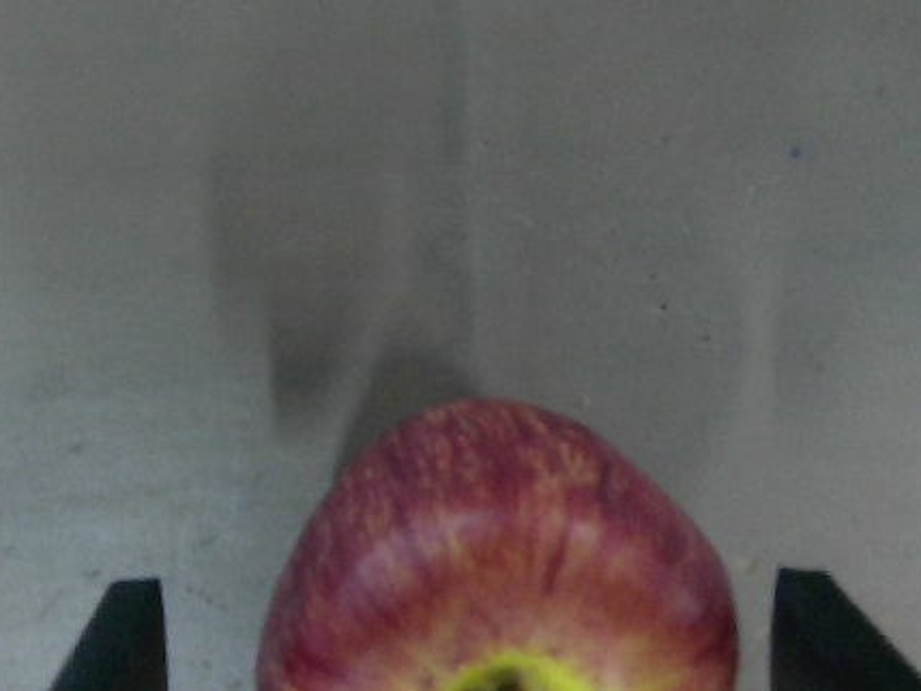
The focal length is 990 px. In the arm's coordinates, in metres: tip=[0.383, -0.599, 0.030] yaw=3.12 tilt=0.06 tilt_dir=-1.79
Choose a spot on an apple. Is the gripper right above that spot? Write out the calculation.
Apple: pixel (496, 589)
Spot straight below the gripper: (464, 606)
Offset right in the picture ~ 0.001 m
Offset up in the picture ~ 0.018 m
Picture right, in the arm's axes = (cos(yaw), sin(yaw)) = (cos(3.12), sin(3.12)) = (-1.000, 0.022)
Picture up, in the arm's axes = (-sin(yaw), cos(yaw)) = (-0.022, -1.000)
Move = offset right * picture right + offset up * picture up = 0.001 * (-1.000, 0.022) + 0.018 * (-0.022, -1.000) = (-0.001, -0.018) m
Goal = tip + move = (0.383, -0.599) + (-0.001, -0.018) = (0.382, -0.617) m
Length of the move = sqrt((-0.001)**2 + (-0.018)**2) = 0.018 m
Lined up (within 0.02 m)? 0.018 < 0.02, so yes
